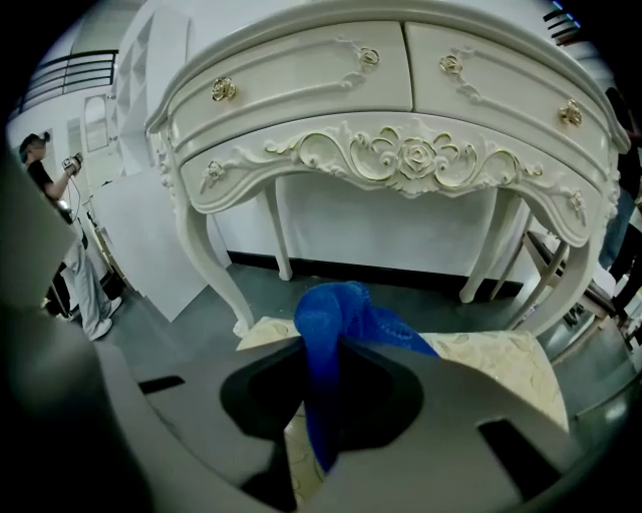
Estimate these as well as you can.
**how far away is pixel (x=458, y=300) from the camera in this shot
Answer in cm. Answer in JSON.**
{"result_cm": 58.9}

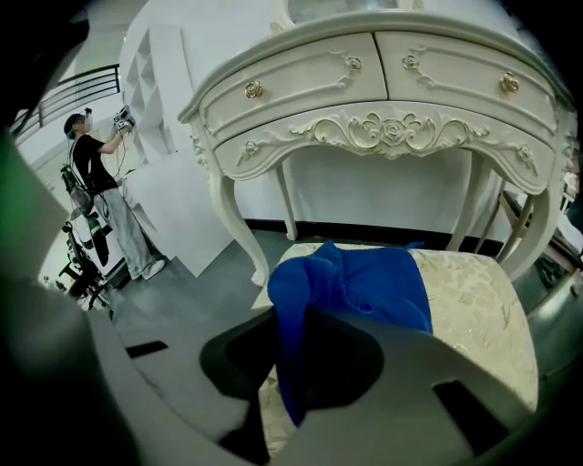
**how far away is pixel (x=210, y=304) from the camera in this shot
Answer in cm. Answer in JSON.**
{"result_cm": 63.9}

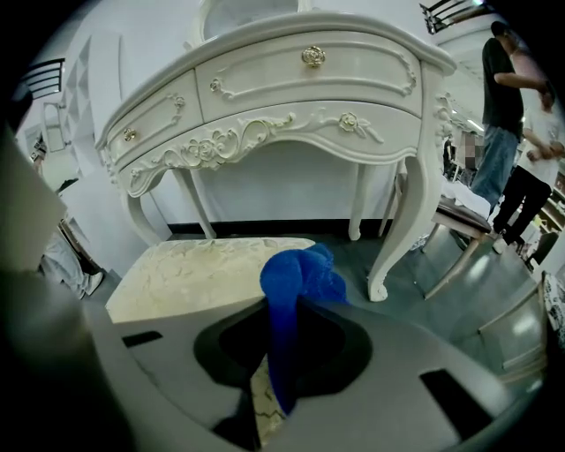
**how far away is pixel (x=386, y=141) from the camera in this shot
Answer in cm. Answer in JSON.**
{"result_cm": 15.2}

